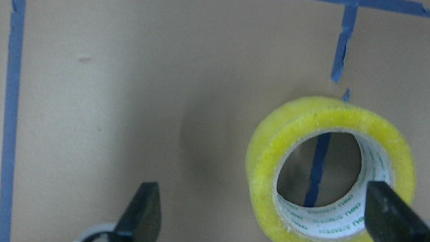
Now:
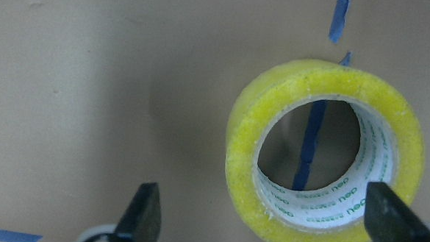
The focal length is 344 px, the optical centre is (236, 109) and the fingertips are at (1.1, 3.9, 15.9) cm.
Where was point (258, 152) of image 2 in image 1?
[277, 176]
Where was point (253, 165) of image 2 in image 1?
[273, 186]
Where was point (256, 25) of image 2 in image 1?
[270, 70]
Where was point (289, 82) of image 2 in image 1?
[302, 118]
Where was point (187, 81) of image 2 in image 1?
[212, 117]
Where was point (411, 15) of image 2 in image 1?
[398, 58]
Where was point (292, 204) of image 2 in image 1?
[305, 219]
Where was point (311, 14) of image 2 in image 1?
[315, 59]
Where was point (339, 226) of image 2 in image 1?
[347, 236]
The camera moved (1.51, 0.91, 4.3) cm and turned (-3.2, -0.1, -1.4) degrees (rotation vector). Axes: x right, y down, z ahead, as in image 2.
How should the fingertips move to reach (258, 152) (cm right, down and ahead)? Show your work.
Same point in image 1: (277, 176)
Lens distortion: small
Without the rotation = (277, 176) rotated by (3.2, 0.1, 1.4) degrees = (276, 157)
Parallax in x = 276 - 258 = 18 px
Pixels from centre = 276 - 236 = 40 px
Depth = (focal length * move right - pixels from centre * move ahead) / parallax = (344 * 1.51 - 40 * 4.3) / 18 = (519.44 - 172) / 18 = 347.44 / 18 = 19.3 cm
Right of the camera = (x - centre x) * depth / focal length = (258 - 236) * 19.3 / 344 = 1.2 cm
Down from the camera = (y - centre y) * depth / focal length = (152 - 109) * 19.3 / 344 = 2.4 cm
Offset = (right, down, depth) - fingertips = (1.2, 2.4, 19.3) - (1.1, 3.9, 15.9) = (0.1, -1.5, 3.4) cm
Between the fingers? no
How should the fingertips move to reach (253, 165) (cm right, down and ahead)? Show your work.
Same point in image 1: (273, 186)
Lens distortion: small
Without the rotation = (273, 186) rotated by (3.2, 0.1, 1.4) degrees = (272, 167)
Parallax in x = 272 - 253 = 19 px
Pixels from centre = 272 - 236 = 36 px
Depth = (focal length * move right - pixels from centre * move ahead) / parallax = (344 * 1.51 - 36 * 4.3) / 19 = (519.44 - 154.8) / 19 = 364.64 / 19 = 19.2 cm
Right of the camera = (x - centre x) * depth / focal length = (253 - 236) * 19.2 / 344 = 0.9 cm
Down from the camera = (y - centre y) * depth / focal length = (165 - 109) * 19.2 / 344 = 3.1 cm
Offset = (right, down, depth) - fingertips = (0.9, 3.1, 19.2) - (1.1, 3.9, 15.9) = (-0.2, -0.8, 3.3) cm
Between the fingers? no
